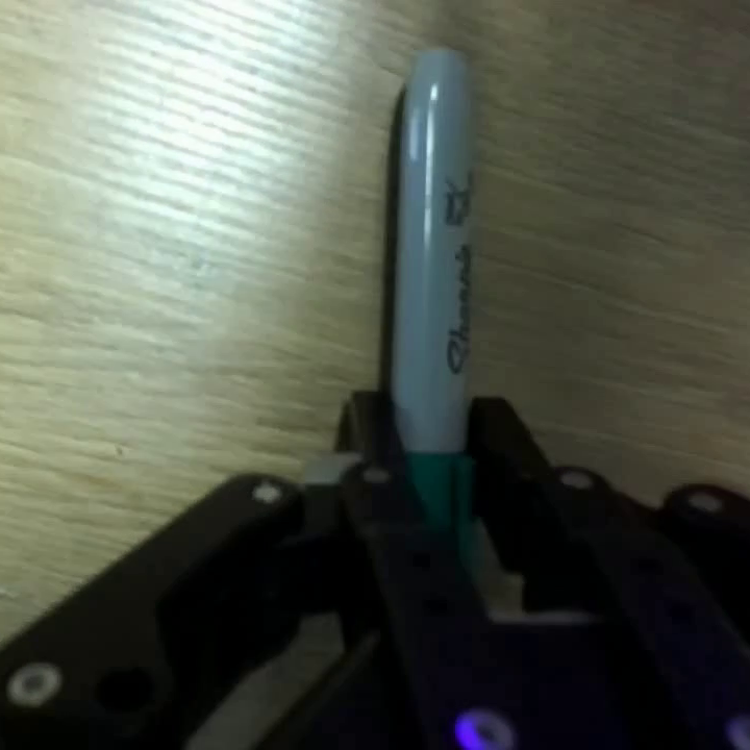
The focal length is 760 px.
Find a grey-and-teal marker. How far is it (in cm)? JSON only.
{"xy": [431, 295], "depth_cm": 16.2}
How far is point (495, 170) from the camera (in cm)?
19.1
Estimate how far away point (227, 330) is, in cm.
18.3
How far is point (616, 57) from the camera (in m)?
0.20
